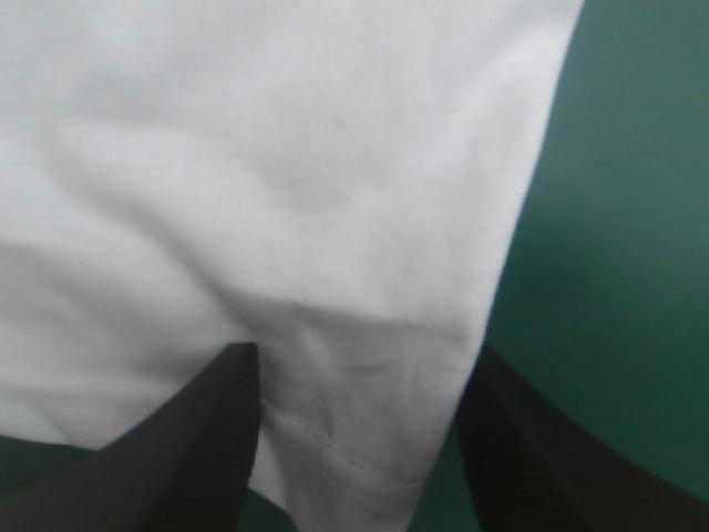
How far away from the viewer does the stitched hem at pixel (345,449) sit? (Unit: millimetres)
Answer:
123 millimetres, roughly.
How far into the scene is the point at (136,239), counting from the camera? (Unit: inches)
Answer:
Roughly 4.5 inches from the viewpoint.
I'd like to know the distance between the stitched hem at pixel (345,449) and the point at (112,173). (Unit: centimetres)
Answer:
Straight line: 7.6 centimetres.
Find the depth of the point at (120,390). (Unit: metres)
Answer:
It's roughly 0.127 metres from the lens.
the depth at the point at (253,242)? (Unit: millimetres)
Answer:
Close to 111 millimetres.
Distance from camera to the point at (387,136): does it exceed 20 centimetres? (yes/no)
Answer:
no
